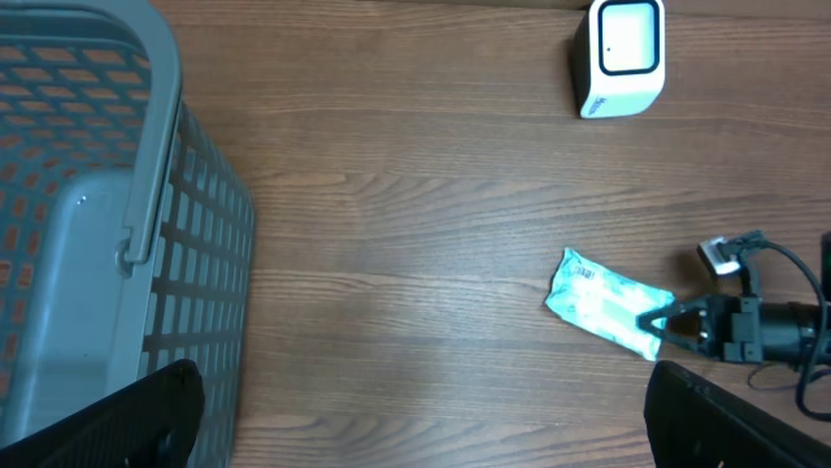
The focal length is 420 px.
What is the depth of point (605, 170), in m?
0.53
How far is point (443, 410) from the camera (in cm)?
47.0
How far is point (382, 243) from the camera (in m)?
0.51
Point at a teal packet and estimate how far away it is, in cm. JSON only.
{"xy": [595, 299], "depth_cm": 49.2}
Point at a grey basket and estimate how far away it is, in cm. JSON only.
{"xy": [127, 208], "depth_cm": 22.2}
